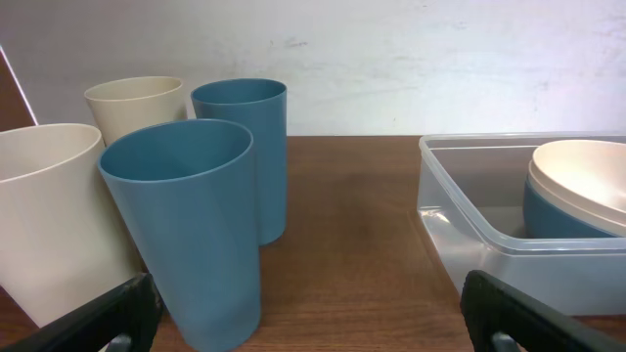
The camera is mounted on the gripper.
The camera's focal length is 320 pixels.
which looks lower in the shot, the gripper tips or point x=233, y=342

Point x=233, y=342 is lower in the shot.

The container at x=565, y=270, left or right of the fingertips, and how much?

With respect to the gripper tips, the lateral displacement of the container at x=565, y=270 is 7.4 inches to the right.

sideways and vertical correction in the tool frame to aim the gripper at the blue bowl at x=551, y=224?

The in-plane displacement from the gripper axis to the blue bowl at x=551, y=224 amounts to 9.1 inches to the right and 4.1 inches down.

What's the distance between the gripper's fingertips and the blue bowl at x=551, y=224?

Measured at the fingertips, my distance to the blue bowl is 12.3 inches.

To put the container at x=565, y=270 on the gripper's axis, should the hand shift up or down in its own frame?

For pointing at the container at x=565, y=270, the required vertical shift in the gripper's own frame is down.

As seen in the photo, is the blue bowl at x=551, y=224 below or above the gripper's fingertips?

The blue bowl at x=551, y=224 appears above the gripper's fingertips in the photo.

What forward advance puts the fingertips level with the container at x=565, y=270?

For the fingertips to be even with the container at x=565, y=270, the arm must advance 4.2 inches.

